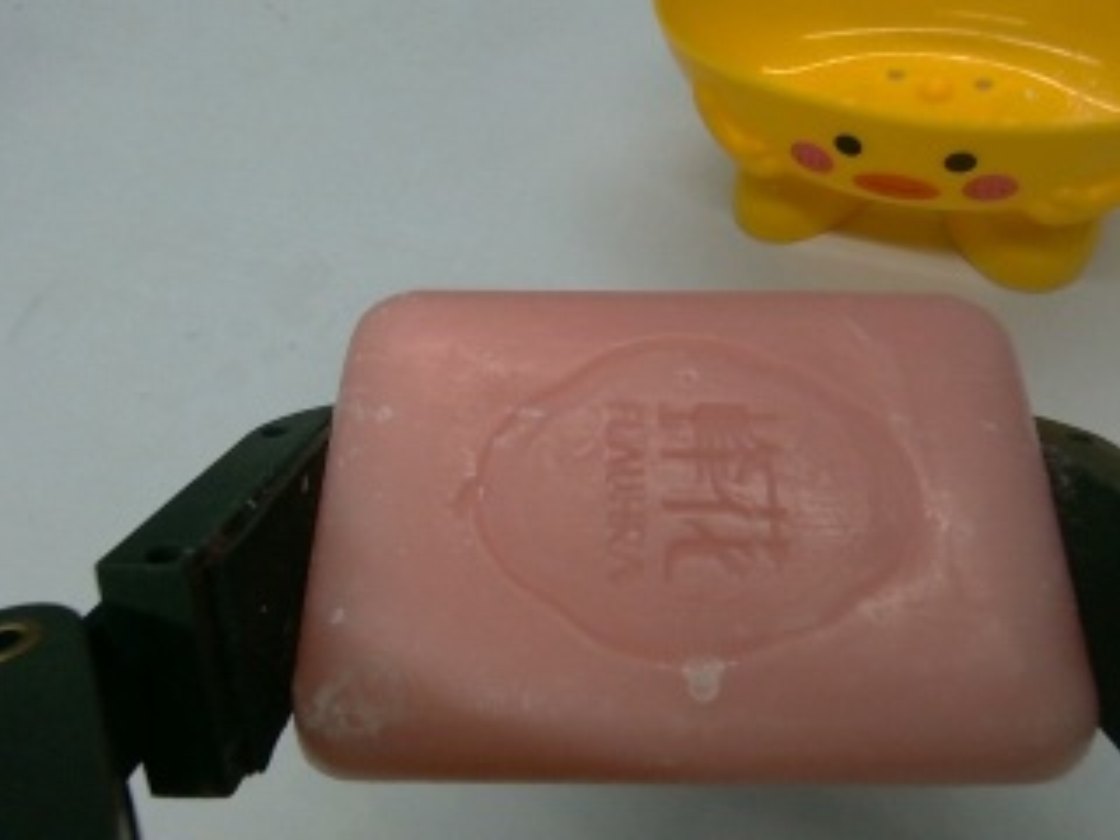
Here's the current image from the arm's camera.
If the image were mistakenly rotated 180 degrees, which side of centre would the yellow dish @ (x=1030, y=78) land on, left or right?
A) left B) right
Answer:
A) left
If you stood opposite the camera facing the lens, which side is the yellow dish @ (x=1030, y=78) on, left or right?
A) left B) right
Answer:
A) left
